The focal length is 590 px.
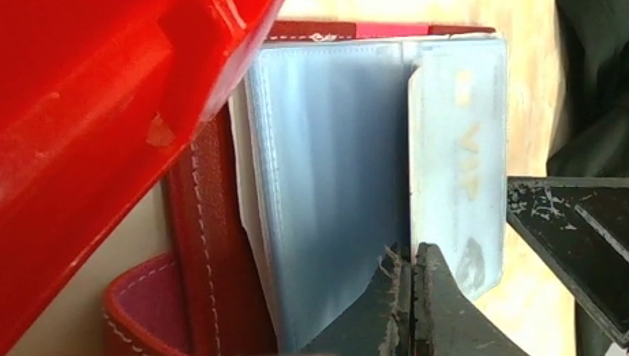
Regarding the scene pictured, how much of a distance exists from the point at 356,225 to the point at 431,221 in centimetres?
3.8

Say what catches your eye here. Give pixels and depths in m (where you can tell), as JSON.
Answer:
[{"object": "bright red plastic bin", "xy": [32, 56]}, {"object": "pale credit card", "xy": [457, 158], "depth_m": 0.185}]

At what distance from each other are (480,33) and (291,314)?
131 millimetres

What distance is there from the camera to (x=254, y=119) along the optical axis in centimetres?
11.5

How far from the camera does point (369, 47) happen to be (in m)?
0.147

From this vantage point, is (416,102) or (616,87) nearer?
(416,102)

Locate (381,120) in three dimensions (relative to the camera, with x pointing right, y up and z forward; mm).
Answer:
(17, 15, 151)

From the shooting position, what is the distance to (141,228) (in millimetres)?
110

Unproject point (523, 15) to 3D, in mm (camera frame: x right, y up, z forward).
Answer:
(98, 77, 266)

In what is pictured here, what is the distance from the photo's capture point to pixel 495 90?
0.668ft

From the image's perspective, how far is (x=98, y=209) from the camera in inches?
2.62

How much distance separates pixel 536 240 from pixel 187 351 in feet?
0.498

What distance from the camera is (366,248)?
147 mm

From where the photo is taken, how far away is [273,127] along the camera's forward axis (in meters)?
0.120

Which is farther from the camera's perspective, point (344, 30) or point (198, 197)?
point (344, 30)

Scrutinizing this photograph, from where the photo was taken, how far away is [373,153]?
0.149 m

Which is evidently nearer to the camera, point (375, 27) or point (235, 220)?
point (235, 220)

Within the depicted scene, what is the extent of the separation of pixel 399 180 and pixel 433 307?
67mm
